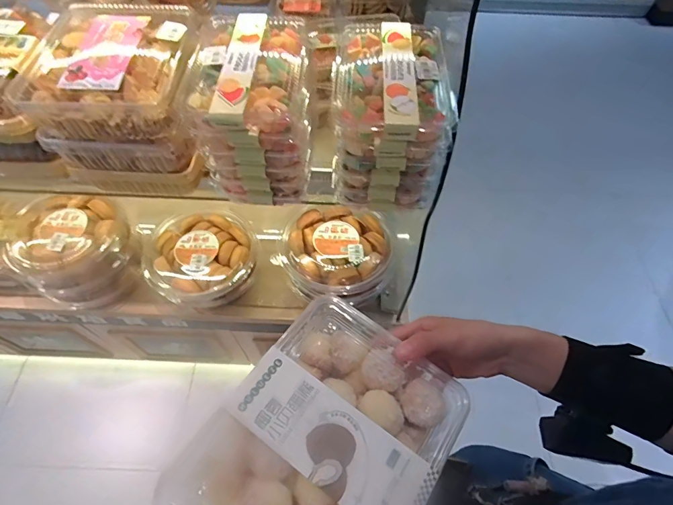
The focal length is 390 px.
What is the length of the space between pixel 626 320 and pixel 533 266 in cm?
44.0

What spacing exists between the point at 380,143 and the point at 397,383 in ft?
0.974

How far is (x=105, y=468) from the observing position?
4.339ft

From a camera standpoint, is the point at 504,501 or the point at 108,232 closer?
the point at 504,501

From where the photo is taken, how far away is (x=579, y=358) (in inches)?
14.38

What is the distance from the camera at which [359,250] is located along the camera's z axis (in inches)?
31.69

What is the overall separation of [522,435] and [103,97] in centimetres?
81.5

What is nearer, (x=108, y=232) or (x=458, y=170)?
(x=108, y=232)

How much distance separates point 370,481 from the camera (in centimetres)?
28.3

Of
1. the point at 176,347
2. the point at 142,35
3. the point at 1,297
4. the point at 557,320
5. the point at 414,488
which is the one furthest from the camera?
the point at 557,320

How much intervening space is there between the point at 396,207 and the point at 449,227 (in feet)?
5.118

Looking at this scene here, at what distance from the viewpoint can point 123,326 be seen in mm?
1061

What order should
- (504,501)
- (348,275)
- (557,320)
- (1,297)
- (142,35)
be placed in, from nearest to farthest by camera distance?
(504,501), (142,35), (348,275), (1,297), (557,320)

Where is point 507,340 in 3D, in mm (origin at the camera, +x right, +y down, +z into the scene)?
(150, 77, 343)

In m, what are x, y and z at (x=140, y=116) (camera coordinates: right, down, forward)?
(-0.253, -0.175, 0.504)

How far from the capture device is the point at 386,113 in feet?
1.537

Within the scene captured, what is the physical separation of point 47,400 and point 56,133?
125.3 cm

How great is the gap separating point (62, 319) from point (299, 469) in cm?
101.9

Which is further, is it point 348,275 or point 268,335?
point 268,335

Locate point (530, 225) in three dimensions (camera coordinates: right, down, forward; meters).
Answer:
(0.996, -0.136, 2.008)

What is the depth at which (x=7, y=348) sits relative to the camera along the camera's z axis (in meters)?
1.251

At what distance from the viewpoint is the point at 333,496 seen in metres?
0.277

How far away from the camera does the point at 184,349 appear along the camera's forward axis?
125.5 centimetres
